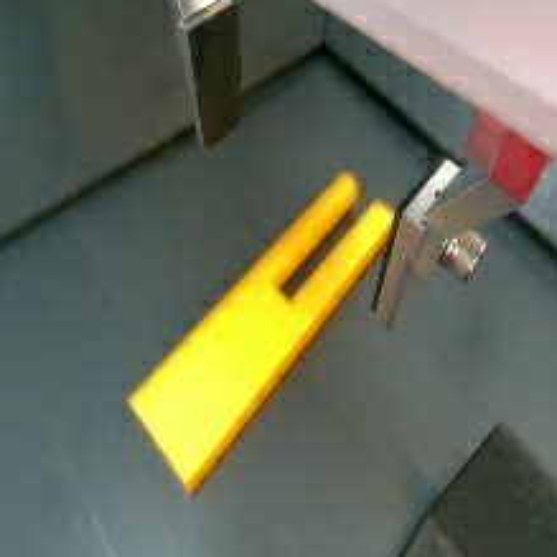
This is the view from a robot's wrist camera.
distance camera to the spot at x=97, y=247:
211mm
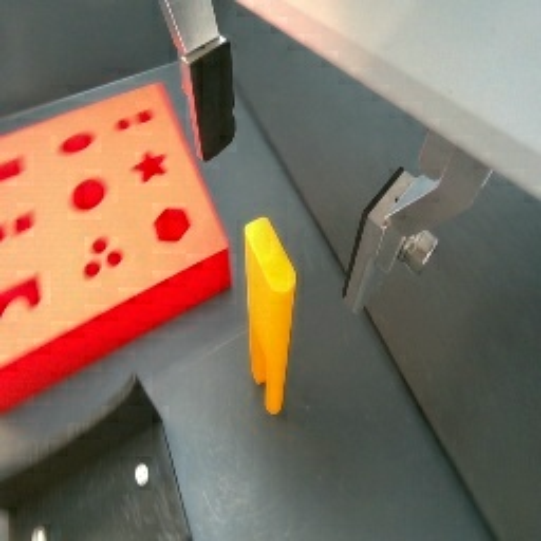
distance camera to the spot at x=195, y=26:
133mm
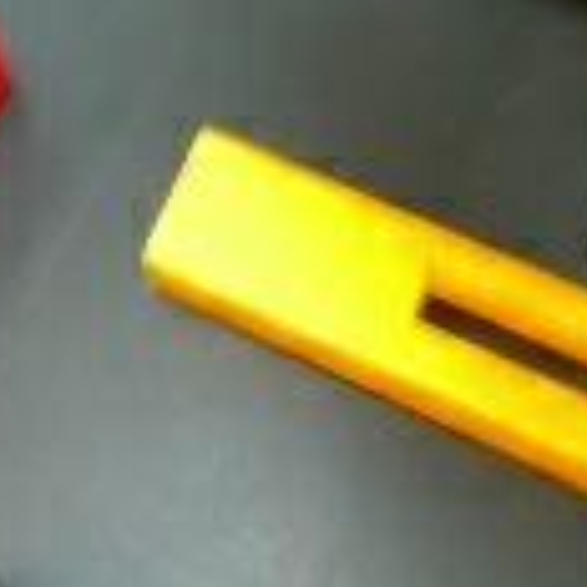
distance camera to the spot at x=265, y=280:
218mm
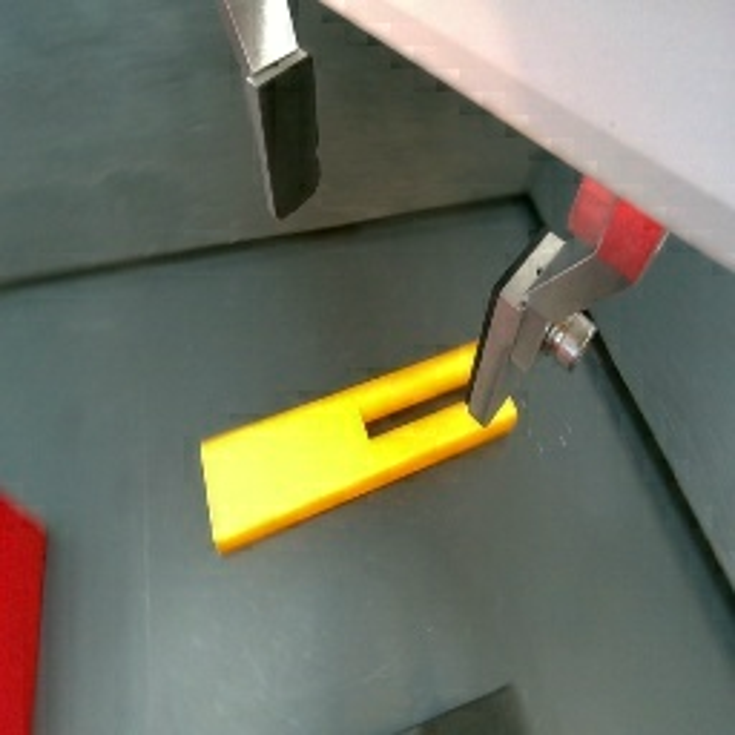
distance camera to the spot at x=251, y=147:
260mm
